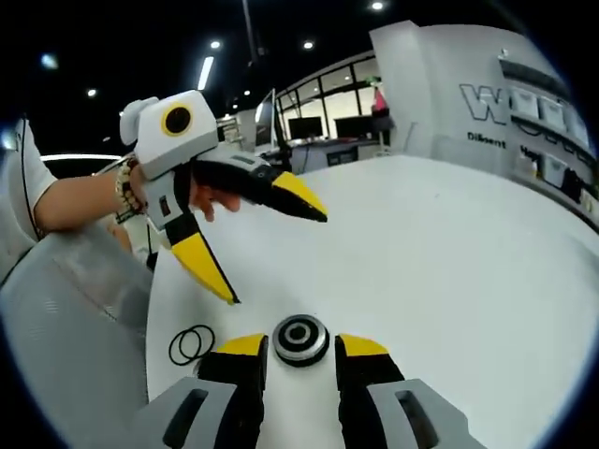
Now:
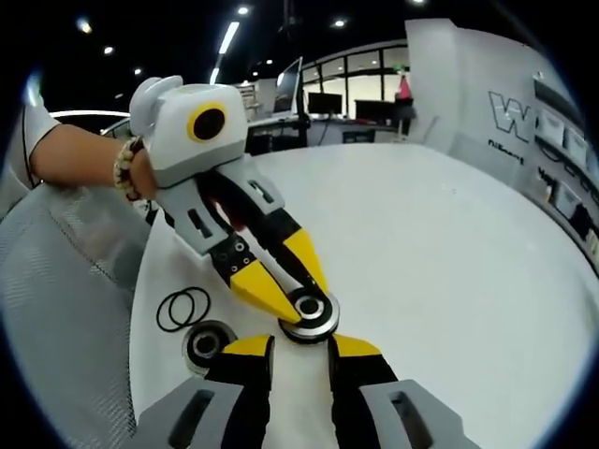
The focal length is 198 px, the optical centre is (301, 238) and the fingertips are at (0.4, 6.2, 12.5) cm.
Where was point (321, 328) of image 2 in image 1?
[310, 350]
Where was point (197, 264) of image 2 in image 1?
[200, 304]
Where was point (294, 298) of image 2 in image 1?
[284, 326]
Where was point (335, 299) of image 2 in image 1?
[322, 323]
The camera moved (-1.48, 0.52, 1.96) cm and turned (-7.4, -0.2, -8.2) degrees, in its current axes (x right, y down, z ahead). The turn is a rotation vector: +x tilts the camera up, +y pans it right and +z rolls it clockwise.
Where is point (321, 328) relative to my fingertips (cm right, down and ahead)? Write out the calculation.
Same point in image 1: (310, 350)
Lens distortion: too large to triangulate
Depth by eye ≈ 11.6 cm
Right of the camera ≈ 1.3 cm
Down from the camera ≈ 5.8 cm
Offset = (right, down, depth) - fingertips = (1.3, 5.8, 11.6) - (0.4, 6.2, 12.5) = (0.9, -0.4, -0.9) cm
If I closed now, would that point be between the fingertips? yes
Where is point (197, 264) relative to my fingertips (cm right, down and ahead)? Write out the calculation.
Same point in image 1: (200, 304)
Lens distortion: too large to triangulate
Depth by eye ≈ 19.2 cm
Right of the camera ≈ -11.4 cm
Down from the camera ≈ 2.8 cm
Offset = (right, down, depth) - fingertips = (-11.4, 2.8, 19.2) - (0.4, 6.2, 12.5) = (-11.8, -3.4, 6.7) cm
If I closed now, would that point be between the fingertips? no
